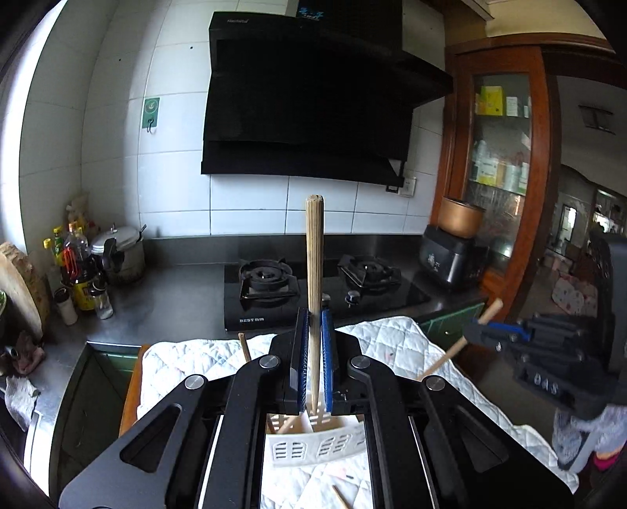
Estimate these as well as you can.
Comparing the surface at (x=475, y=125) with the surface at (x=152, y=272), the object at greater depth is the surface at (x=475, y=125).
Measured from the camera, the surface at (x=449, y=323) is 0.841 m away.
The surface at (x=250, y=273) appears at a camera distance of 0.824 m.
In the real scene, the surface at (x=475, y=125) and the surface at (x=250, y=273) are separated by 1.329 m, point to point.
Of the surface at (x=494, y=156) and the surface at (x=324, y=459), the shallower in depth is the surface at (x=324, y=459).
The estimated distance from the surface at (x=494, y=156) to the surface at (x=355, y=153) is 0.736 m.
The surface at (x=355, y=153) is at a depth of 0.929 m.
